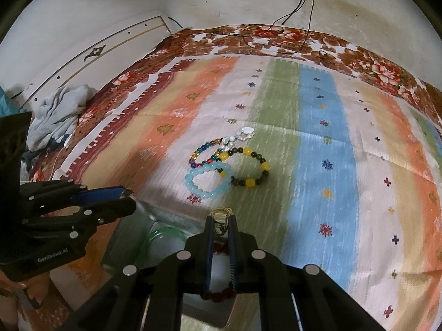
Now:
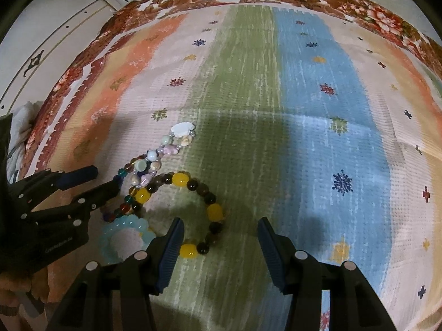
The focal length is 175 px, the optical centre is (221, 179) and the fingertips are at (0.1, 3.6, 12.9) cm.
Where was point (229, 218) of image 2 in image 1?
[271, 171]
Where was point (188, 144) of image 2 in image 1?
[251, 137]
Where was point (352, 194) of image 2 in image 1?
[333, 171]
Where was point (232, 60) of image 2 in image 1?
[272, 100]
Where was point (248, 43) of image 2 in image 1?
[282, 91]
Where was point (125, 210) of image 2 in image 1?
[211, 161]
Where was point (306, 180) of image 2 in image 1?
[308, 161]
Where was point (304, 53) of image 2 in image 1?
[314, 102]
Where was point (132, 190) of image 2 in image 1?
[217, 152]
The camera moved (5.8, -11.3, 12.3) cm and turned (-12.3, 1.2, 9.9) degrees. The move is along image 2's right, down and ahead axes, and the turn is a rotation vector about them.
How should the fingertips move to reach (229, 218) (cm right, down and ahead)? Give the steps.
Same point in image 1: (271, 171)
Lens distortion: small
Without the rotation = (271, 171) rotated by (12.3, -1.2, -9.9) degrees = (263, 124)
Shift in y = 124 - 218 = -94 px
Pixels from centre = 124 - 179 = -55 px
Depth = (focal length * move down - pixels from centre * move ahead) / shift = (175 * (-11.3) - (-55) * 12.3) / (-94) = (-1977.5 - (-676.5)) / (-94) = -1301 / (-94) = 13.8 cm
Right of the camera = (x - centre x) * depth / focal length = (229 - 221) * 13.8 / 175 = 0.6 cm
Down from the camera = (y - centre y) * depth / focal length = (218 - 179) * 13.8 / 175 = 3.1 cm
Offset = (right, down, depth) - fingertips = (0.6, 3.1, 13.8) - (0.1, 3.6, 12.9) = (0.5, -0.5, 0.9) cm
Between the fingers? maybe
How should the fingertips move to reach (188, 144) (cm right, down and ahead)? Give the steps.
Same point in image 1: (251, 137)
Lens distortion: small
Without the rotation = (251, 137) rotated by (12.3, -1.2, -9.9) degrees = (238, 90)
Shift in y = 90 - 144 = -54 px
Pixels from centre = 90 - 179 = -89 px
Depth = (focal length * move down - pixels from centre * move ahead) / shift = (175 * (-11.3) - (-89) * 12.3) / (-54) = (-1977.5 - (-1094.7)) / (-54) = -882.8 / (-54) = 16.3 cm
Right of the camera = (x - centre x) * depth / focal length = (188 - 221) * 16.3 / 175 = -3.1 cm
Down from the camera = (y - centre y) * depth / focal length = (144 - 179) * 16.3 / 175 = -3.3 cm
Offset = (right, down, depth) - fingertips = (-3.1, -3.3, 16.3) - (0.1, 3.6, 12.9) = (-3.2, -6.9, 3.4) cm
Between the fingers? no
